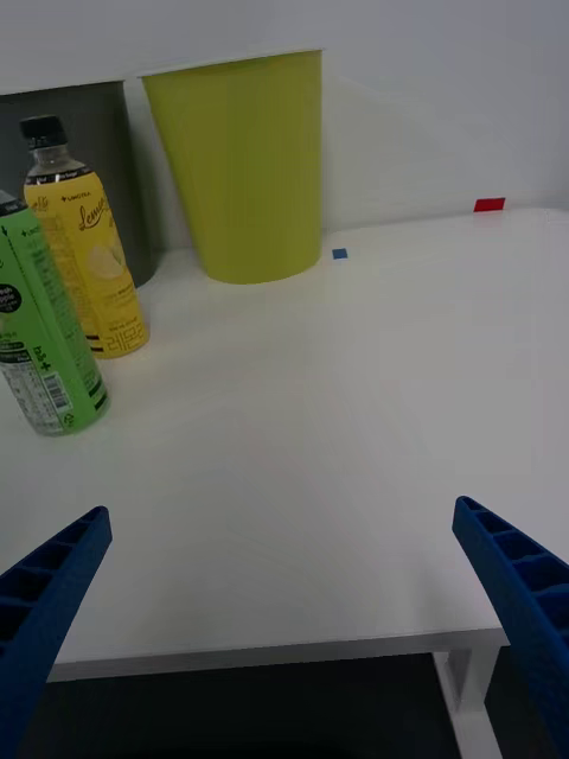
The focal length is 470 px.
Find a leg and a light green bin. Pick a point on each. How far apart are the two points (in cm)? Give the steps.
Leg: at (468, 688), depth: about 88.5 cm
Light green bin: at (249, 167), depth: about 48.9 cm
Gap in the image plane: about 90.7 cm
Depth gap = 88.5 - 48.9 = 39.6 cm
Distance = sqrt(gap in the image plane^2 + depth gap^2) = sqrt(90.7^2 + 39.6^2) = 99.0 cm
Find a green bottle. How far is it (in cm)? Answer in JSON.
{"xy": [45, 338], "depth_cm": 31.6}
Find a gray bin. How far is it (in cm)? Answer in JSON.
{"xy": [133, 196], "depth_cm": 56.9}
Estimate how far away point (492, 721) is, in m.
0.90
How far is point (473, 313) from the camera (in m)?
0.45
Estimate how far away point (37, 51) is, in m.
0.58
